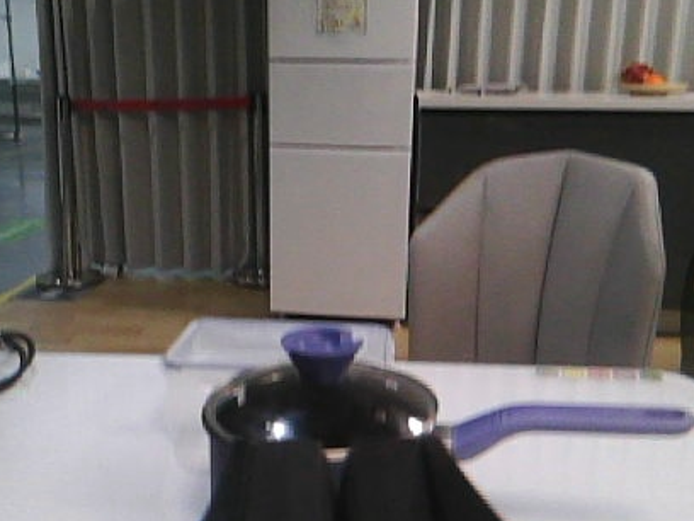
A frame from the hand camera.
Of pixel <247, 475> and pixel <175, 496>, pixel <247, 475> is higher.
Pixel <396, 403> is 9.2 centimetres above the table.
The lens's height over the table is 33.4 centimetres.
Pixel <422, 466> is 28.4 centimetres above the table.
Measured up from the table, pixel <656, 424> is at 9.9 centimetres.
